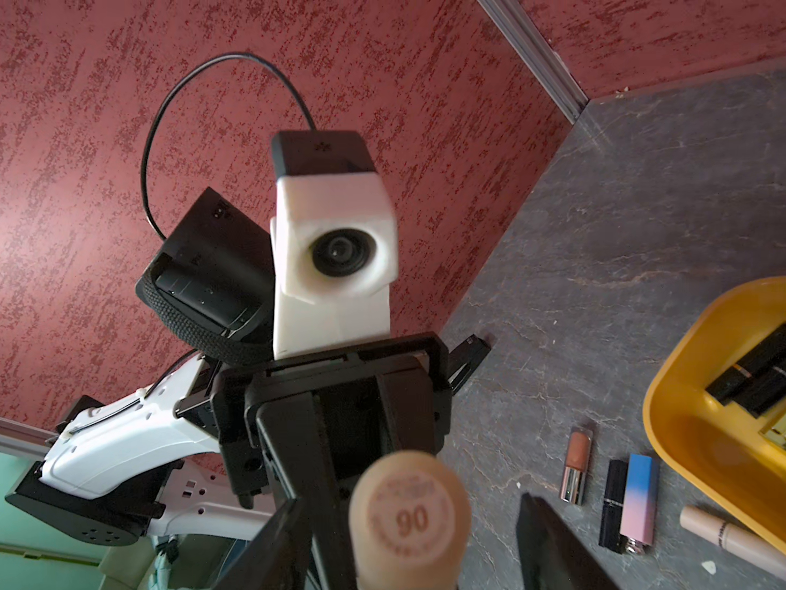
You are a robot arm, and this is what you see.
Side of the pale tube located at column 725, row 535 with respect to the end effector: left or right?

Right, I think.

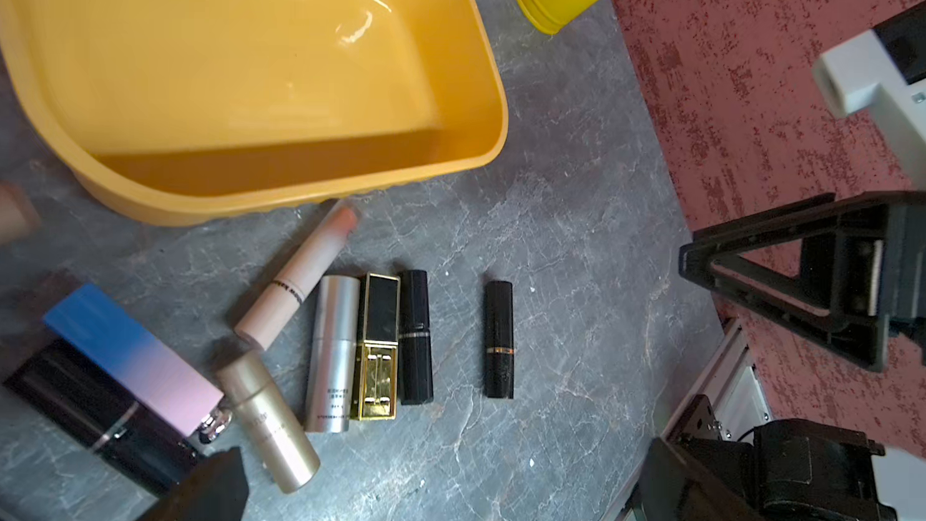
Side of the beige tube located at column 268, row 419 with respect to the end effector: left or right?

Left, I think.

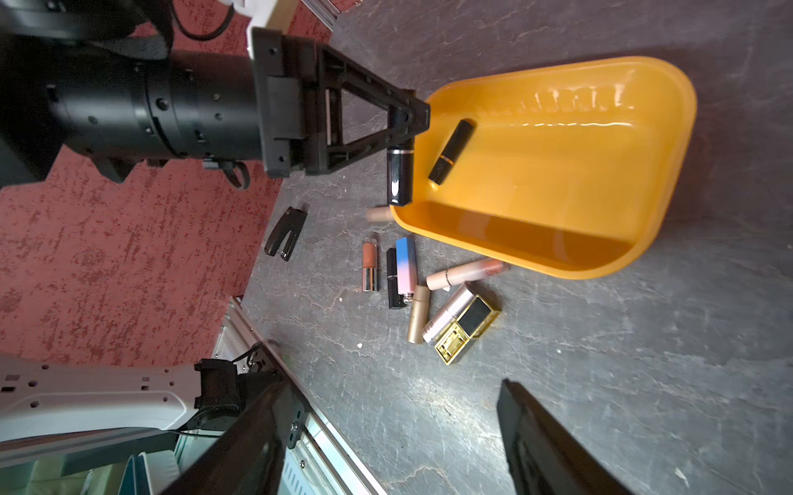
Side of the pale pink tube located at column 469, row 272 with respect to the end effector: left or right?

Right, I think.

